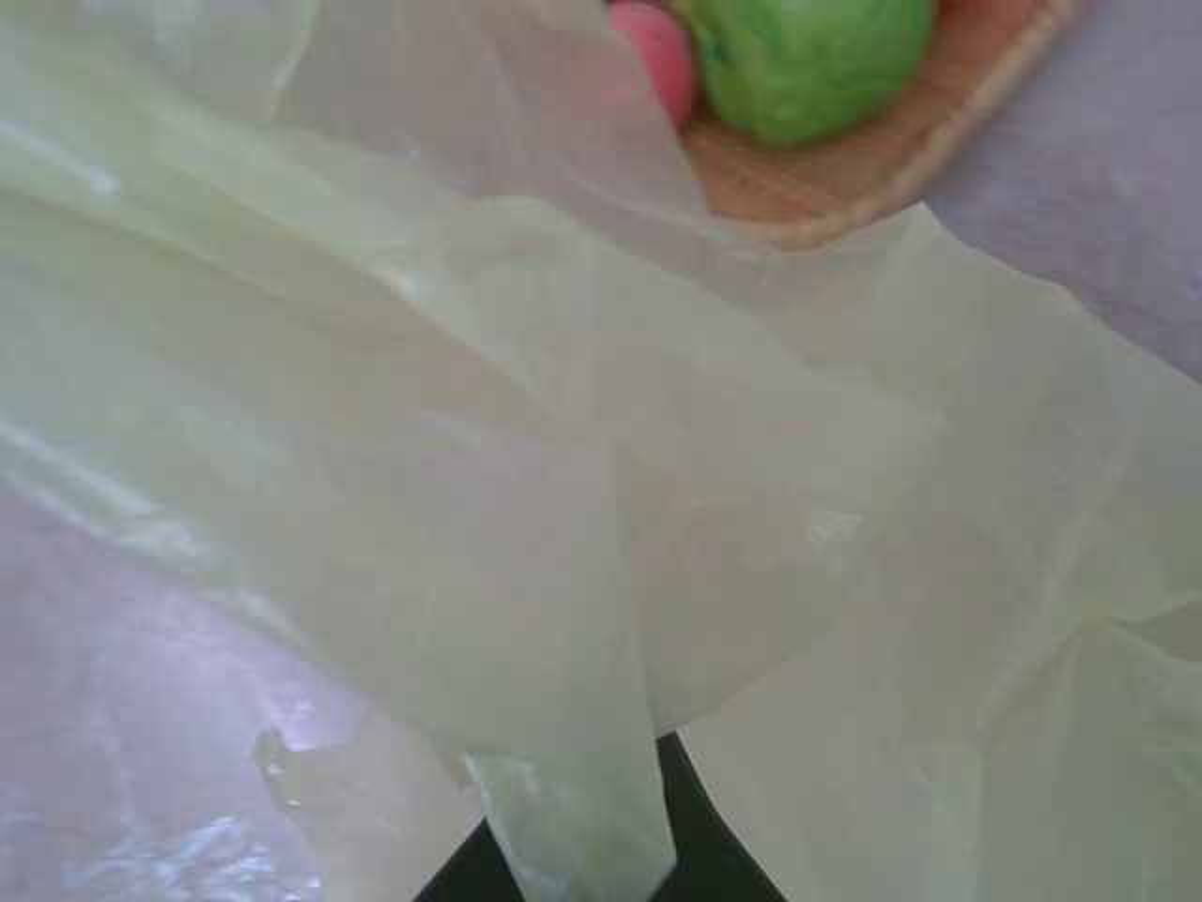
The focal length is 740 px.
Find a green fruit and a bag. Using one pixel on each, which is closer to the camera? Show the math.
Green fruit: at (795, 70), depth ≈ 21.2 cm
Bag: at (389, 339), depth ≈ 27.1 cm
Depths: 21.2 < 27.1
Answer: green fruit
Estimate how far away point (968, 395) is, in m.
0.24
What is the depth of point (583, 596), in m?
0.24
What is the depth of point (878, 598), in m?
0.24
